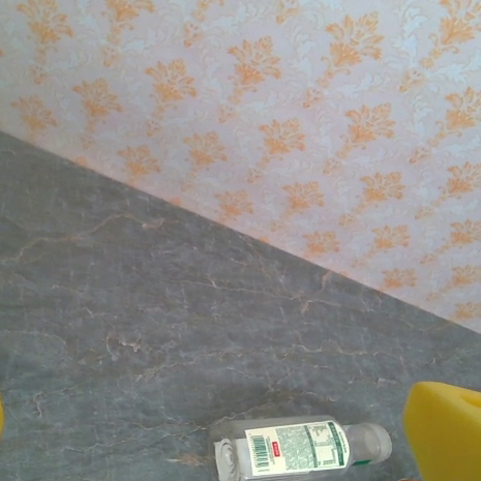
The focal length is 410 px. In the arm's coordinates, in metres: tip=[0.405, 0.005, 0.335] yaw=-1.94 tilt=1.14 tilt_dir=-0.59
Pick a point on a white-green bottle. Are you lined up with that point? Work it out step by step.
White-green bottle: at (288, 452)
Going straight down, the gripper lands: below the image
Error right in the image: about 0.199 m
Error up in the image: about 0.042 m
Image right, in the arm's axes = (cos(yaw), sin(yaw)) = (cos(-1.94), sin(-1.94)) = (-0.361, -0.933)
Image up, in the arm's axes = (-sin(yaw), cos(yaw)) = (0.933, -0.361)
Move = error right * image right + error up * image up = 0.199 * (-0.361, -0.933) + 0.042 * (0.933, -0.361) = (-0.033, -0.201) m
New position = tip + move = (0.405, 0.005) + (-0.033, -0.201) = (0.372, -0.196) m
Length of the move = sqrt((-0.033)^2 + (-0.201)^2) = 0.204 m
Lined up (within 0.02 m)? 0.204 >= 0.02, so no
